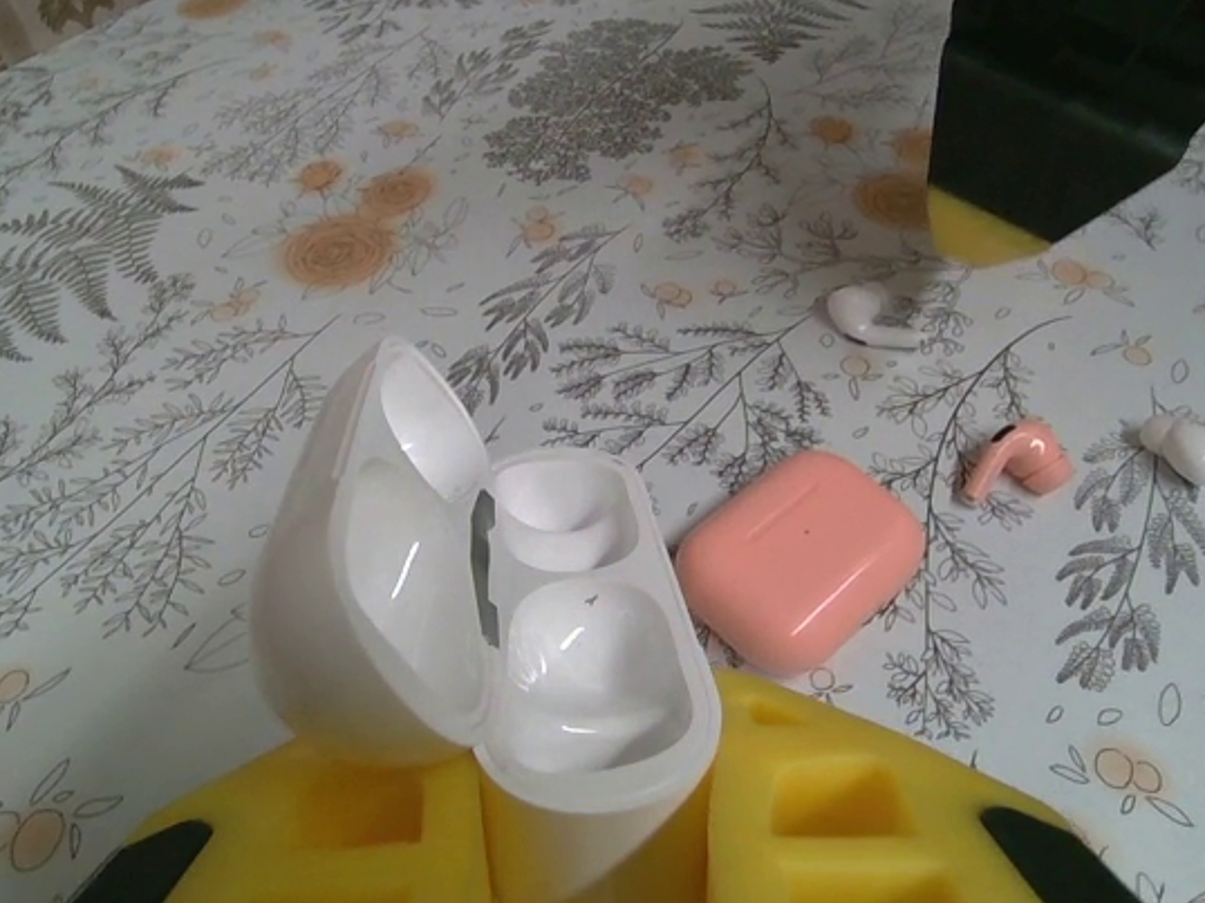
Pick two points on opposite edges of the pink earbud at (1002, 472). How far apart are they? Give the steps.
Physical size ~ 3.1 cm
Edge pixels: (960, 494), (1061, 443)
Size in the image = sqrt((1061 - 960)**2 + (494 - 443)**2) = 113 px
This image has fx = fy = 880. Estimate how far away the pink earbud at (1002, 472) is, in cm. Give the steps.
Depth = focal length * physical size / size in the image = 880 * 3.1 / 113 = 24.1 cm
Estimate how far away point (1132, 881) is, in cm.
17.6
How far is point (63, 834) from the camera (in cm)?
19.4
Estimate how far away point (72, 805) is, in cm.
19.8
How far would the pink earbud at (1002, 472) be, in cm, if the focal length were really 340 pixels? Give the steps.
Depth = focal length * physical size / size in the image = 340 * 3.1 / 113 = 9.3 cm
